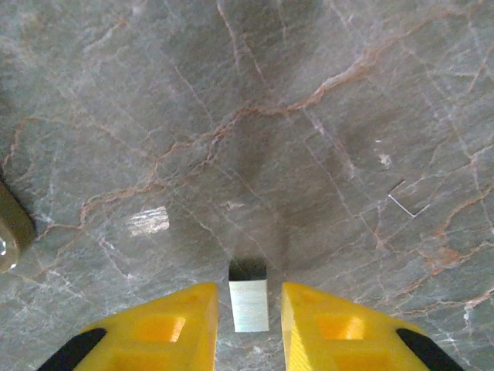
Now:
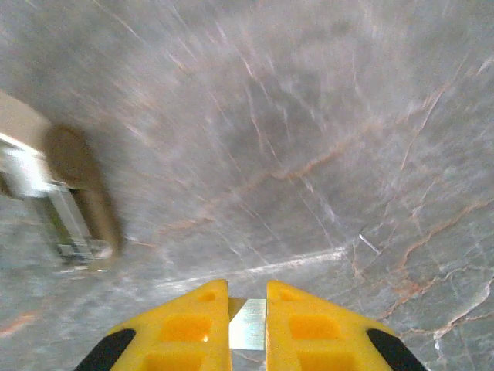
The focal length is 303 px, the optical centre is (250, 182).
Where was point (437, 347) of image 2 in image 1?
[466, 317]
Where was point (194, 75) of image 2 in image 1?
out of view
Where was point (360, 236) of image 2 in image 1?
[389, 195]
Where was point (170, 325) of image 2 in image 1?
on the gripper
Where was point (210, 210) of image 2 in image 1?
[160, 171]
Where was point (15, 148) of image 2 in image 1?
out of view
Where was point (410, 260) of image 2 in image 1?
[454, 223]
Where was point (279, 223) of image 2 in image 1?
[270, 185]
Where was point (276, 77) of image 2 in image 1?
out of view
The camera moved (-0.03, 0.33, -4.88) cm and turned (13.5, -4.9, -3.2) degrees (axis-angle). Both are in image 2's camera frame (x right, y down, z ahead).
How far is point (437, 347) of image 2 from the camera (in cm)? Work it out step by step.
Match in image 1: (466, 317)
Lens distortion: small
Corrected for the turn = (466, 317) rotated by (-13.5, 4.9, 3.2) degrees = (537, 447)
Disparity in x = 537 - 437 = 100 px
Pixels from centre = 537 - 250 = 287 px
Depth = (focal length × move right - pixels from centre × move ahead) / disparity = (303 × (-0.03) - 287 × (-4.88)) / 100 = (-9.09 - (-1400.56)) / 100 = 1391.47 / 100 = 13.9 cm
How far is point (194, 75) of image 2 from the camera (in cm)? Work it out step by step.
Match in image 1: out of view, so can't triangulate
Estimated depth ≈ 11.7 cm
